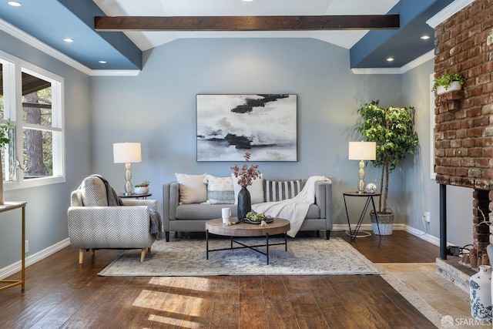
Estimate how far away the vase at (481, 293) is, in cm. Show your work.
Edge pixels: (480, 265), (483, 321)
True size ≈ 38.1 cm
Size in the image = √((483 - 480)² + (321 - 265)²) = 56 px
Focal length ≈ 420 px
Distance from the camera = focal length × true size / size in the image = 420 × 38.1 / 56 = 285.8 cm
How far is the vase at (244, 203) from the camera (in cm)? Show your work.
Edge pixels: (243, 186), (243, 219)
True size ≈ 36.8 cm
Size in the image = 219 - 186 = 33 px
Distance from the camera = focal length × true size / size in the image = 420 × 36.8 / 33 = 468.4 cm
